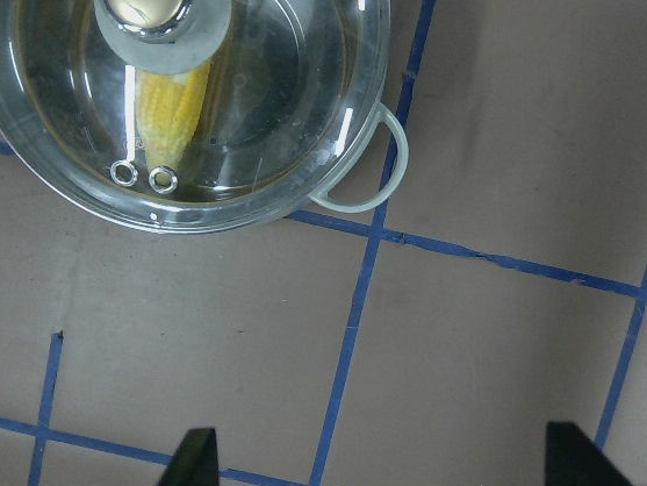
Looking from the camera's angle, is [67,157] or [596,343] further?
[596,343]

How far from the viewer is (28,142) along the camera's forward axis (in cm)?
32.2

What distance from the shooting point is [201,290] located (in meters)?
0.46

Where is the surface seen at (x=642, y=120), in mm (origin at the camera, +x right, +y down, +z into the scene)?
(262, -101, 435)

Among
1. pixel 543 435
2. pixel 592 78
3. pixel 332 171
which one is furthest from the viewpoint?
pixel 543 435

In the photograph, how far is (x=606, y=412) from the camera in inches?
18.34

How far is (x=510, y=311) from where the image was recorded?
457 mm

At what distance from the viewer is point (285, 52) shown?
40.2 cm

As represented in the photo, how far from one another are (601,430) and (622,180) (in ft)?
0.72

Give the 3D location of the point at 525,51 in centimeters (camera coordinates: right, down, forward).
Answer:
(16.3, -15.4, 43.2)

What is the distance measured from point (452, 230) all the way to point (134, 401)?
311 millimetres

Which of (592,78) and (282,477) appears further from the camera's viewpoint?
(282,477)

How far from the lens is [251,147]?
1.322 ft

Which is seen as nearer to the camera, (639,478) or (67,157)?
(67,157)

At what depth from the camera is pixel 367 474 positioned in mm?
478

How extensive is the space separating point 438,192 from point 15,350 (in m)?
0.39

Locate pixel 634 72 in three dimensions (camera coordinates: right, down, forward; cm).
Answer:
(25.3, -13.8, 43.1)

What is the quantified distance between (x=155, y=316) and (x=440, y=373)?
9.84 inches

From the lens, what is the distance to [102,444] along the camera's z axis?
1.573 ft

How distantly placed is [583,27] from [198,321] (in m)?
0.40

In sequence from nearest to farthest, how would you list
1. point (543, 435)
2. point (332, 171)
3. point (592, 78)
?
1. point (332, 171)
2. point (592, 78)
3. point (543, 435)

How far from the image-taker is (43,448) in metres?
0.48

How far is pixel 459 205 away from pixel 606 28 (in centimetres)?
18.3
